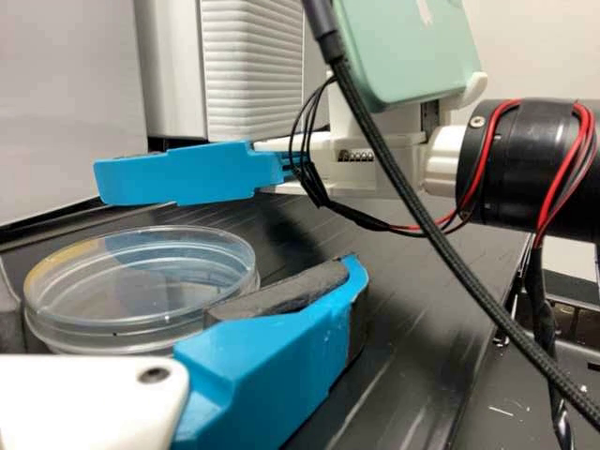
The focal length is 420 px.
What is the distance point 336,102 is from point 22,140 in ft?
0.679

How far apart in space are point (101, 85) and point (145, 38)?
0.071m

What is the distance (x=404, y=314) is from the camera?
7.43 inches

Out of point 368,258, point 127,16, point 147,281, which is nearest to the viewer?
point 147,281

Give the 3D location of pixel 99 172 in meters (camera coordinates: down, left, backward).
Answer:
(-0.028, 0.112, -0.242)

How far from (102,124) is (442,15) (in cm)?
25.7

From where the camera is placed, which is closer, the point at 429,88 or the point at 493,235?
the point at 429,88

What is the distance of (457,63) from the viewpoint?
0.199 meters

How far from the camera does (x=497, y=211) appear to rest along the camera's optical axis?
0.170 metres

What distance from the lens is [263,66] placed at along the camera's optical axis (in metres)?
0.401

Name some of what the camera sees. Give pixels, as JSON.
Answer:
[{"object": "clear petri dish", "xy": [140, 290]}]

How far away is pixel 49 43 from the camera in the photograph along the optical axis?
0.282 meters

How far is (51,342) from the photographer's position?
14.8 cm

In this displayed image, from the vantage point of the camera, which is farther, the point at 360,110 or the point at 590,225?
the point at 590,225

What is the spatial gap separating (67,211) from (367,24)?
260 millimetres

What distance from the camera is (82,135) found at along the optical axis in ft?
1.037

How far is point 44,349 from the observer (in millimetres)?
153

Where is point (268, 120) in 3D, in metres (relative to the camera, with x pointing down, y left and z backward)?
(-0.102, 0.028, -0.428)
